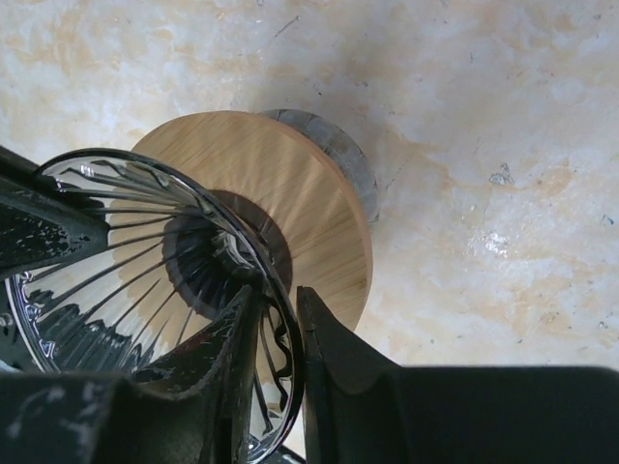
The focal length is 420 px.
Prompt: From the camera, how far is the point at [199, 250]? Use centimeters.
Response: 18.5 cm

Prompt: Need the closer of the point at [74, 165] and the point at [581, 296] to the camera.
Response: The point at [74, 165]

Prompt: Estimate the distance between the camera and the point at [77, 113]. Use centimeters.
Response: 30.0 cm

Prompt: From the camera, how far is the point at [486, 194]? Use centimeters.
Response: 23.6 cm

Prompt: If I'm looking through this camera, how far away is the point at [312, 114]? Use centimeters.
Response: 25.0 cm

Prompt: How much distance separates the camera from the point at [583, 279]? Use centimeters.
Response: 23.5 cm

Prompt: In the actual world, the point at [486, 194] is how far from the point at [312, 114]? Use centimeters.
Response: 10.9 cm

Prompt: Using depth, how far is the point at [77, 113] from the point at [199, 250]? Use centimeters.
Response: 19.3 cm

